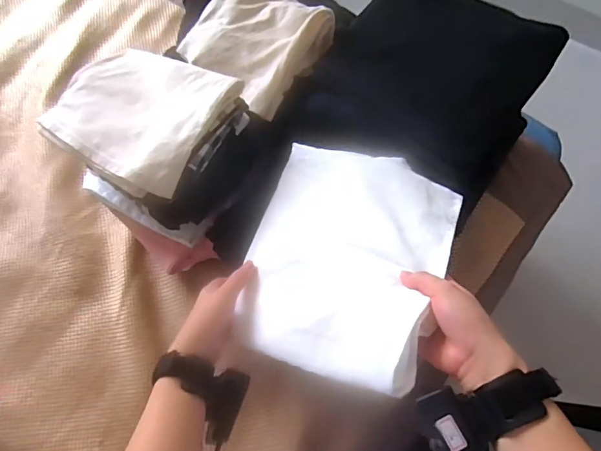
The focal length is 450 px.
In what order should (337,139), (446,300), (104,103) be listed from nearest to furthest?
1. (446,300)
2. (104,103)
3. (337,139)

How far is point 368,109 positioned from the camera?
0.683 meters

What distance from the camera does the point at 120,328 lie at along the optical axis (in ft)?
2.493

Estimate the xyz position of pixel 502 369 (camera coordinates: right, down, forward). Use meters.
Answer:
(0.156, 0.111, 0.345)

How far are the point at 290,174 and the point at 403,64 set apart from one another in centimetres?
25.8

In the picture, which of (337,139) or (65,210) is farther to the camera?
(65,210)

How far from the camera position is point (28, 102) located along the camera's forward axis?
91.3 centimetres

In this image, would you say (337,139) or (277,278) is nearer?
(277,278)

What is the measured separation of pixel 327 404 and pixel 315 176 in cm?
37.7

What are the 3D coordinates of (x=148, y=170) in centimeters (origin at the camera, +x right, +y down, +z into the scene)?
(-17.9, -6.4, 52.5)

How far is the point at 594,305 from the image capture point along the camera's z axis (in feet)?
6.429

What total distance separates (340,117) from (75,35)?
66.9 centimetres

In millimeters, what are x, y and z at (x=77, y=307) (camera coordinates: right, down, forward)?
(-390, 144, 782)

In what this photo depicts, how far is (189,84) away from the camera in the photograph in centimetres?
58.1

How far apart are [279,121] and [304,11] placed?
154mm

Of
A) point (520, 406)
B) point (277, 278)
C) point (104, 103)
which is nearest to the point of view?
point (520, 406)

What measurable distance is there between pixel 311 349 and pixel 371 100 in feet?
1.353

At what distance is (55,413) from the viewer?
2.409 ft

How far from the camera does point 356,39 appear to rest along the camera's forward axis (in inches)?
25.71

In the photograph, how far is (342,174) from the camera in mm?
526

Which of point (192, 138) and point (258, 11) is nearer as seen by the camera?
point (192, 138)

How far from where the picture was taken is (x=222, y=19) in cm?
65.0

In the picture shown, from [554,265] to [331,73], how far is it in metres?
1.791
